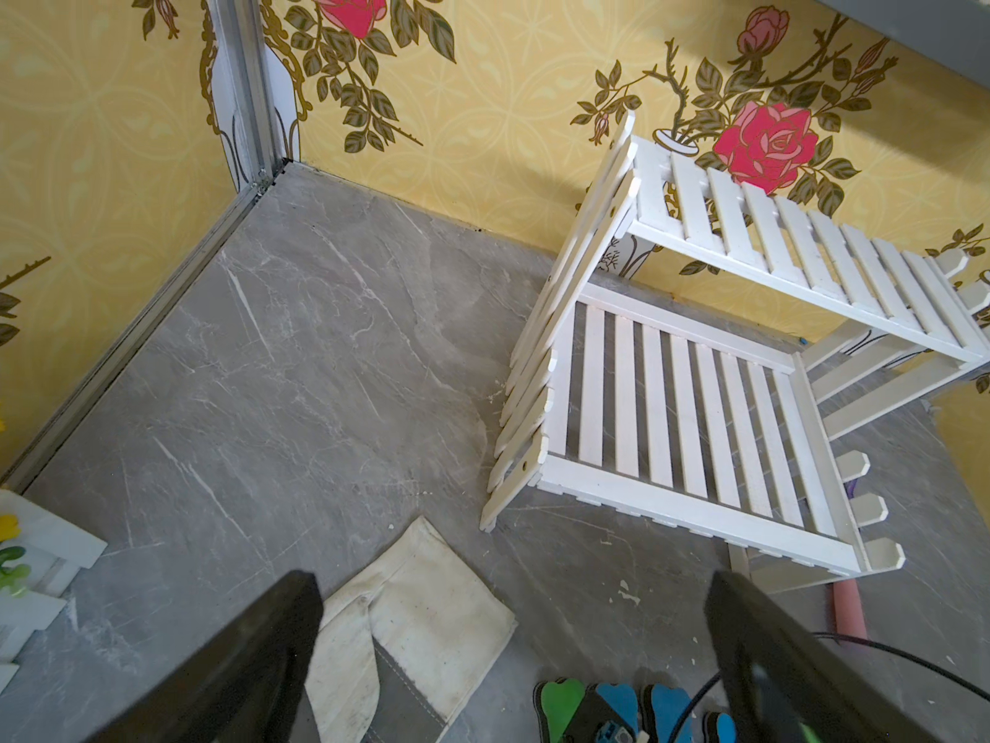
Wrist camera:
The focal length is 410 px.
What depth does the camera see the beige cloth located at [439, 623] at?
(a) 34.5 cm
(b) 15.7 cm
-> a
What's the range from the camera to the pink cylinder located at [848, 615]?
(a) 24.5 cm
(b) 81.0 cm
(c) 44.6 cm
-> c
